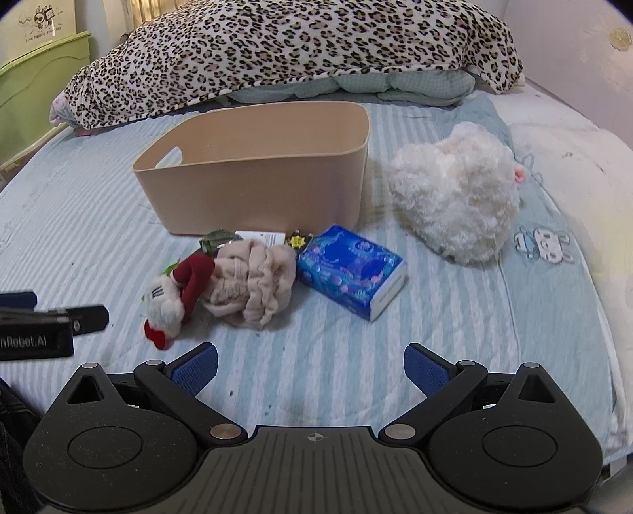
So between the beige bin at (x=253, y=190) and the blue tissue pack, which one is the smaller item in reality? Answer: The blue tissue pack
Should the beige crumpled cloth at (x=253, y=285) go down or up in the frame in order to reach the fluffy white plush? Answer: Up
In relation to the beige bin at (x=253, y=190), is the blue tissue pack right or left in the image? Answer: Right
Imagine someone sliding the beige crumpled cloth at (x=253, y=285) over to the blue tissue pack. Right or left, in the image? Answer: Right
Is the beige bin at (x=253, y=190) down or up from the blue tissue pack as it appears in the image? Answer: Up
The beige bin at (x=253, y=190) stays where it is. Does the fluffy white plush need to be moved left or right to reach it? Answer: Left
